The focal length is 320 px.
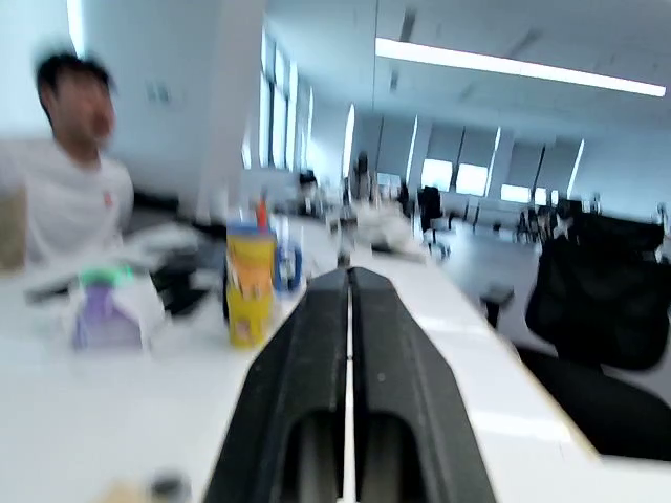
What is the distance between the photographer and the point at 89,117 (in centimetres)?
89.9

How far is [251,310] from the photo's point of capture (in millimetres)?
510

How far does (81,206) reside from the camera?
926 mm

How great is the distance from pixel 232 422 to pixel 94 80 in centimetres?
122.6

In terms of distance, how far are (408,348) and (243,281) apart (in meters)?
0.467

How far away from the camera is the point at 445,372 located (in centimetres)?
6.2

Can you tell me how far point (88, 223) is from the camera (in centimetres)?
94.8

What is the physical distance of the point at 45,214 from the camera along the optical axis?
2.838 ft

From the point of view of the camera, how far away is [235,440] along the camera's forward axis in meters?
0.054

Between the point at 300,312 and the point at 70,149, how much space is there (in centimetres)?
119.4

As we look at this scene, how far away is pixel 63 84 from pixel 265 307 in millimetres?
922

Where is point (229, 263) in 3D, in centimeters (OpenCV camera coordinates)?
(-17.9, -0.6, 51.1)

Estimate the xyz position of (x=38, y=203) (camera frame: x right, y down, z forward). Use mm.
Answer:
(-812, -170, 850)

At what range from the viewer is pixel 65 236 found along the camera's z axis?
35.72 inches

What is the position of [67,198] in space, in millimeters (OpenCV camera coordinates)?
(-771, -194, 898)

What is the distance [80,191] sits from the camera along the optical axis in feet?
3.025

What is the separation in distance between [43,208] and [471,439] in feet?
3.841
